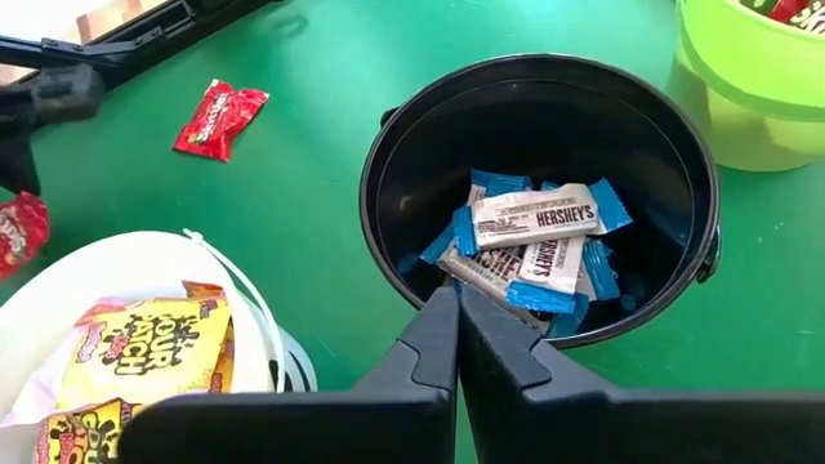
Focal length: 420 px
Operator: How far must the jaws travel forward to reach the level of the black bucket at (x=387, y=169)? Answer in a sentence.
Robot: The approach depth from the fingertips to the black bucket at (x=387, y=169) is about 11.2 centimeters.
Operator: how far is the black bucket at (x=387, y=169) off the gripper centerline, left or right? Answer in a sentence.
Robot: The left/right gap between the gripper fingers and the black bucket at (x=387, y=169) measures 2.7 centimeters to the left.
